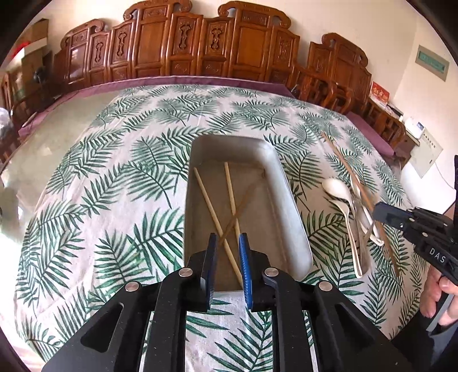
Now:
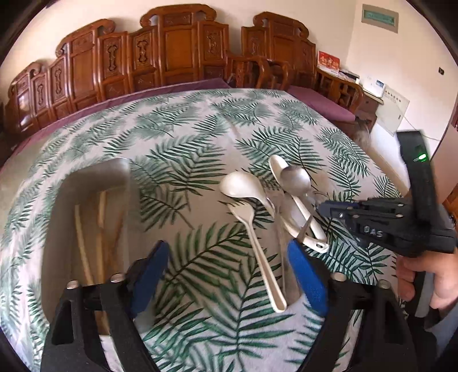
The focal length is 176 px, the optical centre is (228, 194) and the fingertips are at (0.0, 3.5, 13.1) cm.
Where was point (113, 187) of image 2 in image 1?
[232, 162]
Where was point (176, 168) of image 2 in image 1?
[288, 162]
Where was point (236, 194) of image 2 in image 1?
[336, 194]
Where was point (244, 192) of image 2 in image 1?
[341, 194]
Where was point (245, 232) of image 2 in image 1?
[340, 221]
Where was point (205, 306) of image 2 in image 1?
[321, 268]
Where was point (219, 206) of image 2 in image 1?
[323, 200]
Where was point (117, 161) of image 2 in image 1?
[257, 142]
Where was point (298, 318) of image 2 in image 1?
[365, 285]
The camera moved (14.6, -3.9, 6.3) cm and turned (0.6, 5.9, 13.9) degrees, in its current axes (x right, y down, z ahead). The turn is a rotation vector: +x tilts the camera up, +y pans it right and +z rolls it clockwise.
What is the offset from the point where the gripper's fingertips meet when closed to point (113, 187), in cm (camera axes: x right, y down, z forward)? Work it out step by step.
Match in image 1: (232, 162)
Lens distortion: too large to triangulate
Depth ≈ 22.3 cm
Right of the camera ≈ -17.3 cm
Down from the camera ≈ -1.1 cm
Offset = (right, down, depth) - fingertips = (-17.3, -1.1, 22.3) - (0.0, 3.5, 13.1) = (-17.3, -4.6, 9.2) cm
Between the fingers? no
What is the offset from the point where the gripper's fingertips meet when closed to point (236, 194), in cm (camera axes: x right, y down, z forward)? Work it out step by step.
Match in image 1: (336, 194)
Lens distortion: too large to triangulate
Depth ≈ 22.3 cm
Right of the camera = (x - centre x) * depth / focal length = (236 - 228) * 22.3 / 176 = 1.0 cm
Down from the camera = (y - centre y) * depth / focal length = (194 - 194) * 22.3 / 176 = 0.0 cm
Offset = (right, down, depth) - fingertips = (1.0, 0.0, 22.3) - (0.0, 3.5, 13.1) = (1.0, -3.5, 9.2) cm
Between the fingers? no
